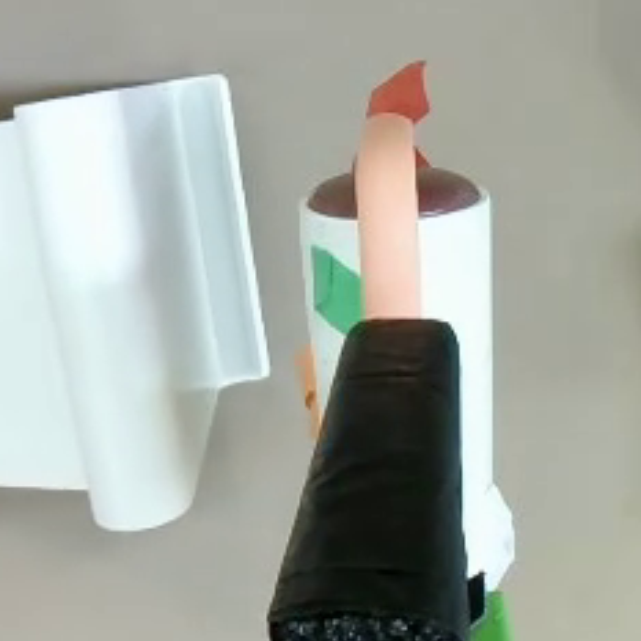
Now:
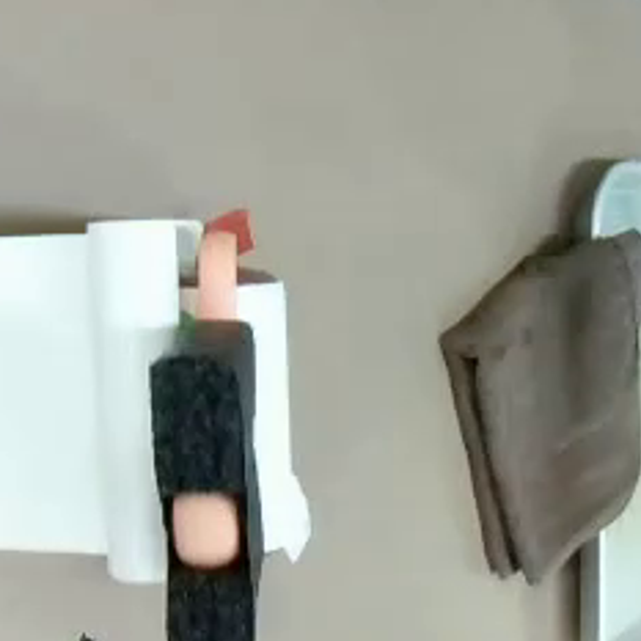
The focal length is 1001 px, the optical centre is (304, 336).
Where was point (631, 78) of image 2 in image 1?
out of view
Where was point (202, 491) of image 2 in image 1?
moved
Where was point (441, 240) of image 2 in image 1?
[552, 66]
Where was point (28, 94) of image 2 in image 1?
out of view
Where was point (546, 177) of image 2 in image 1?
out of view
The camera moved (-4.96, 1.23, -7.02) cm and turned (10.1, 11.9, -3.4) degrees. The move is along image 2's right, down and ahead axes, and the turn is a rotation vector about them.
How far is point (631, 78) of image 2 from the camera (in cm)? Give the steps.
Same point in image 1: out of view, so can't triangulate
Estimated depth ~ 66.1 cm
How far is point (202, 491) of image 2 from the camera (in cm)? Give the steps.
Same point in image 1: it moved, so can't triangulate
Estimated depth ~ 22.9 cm
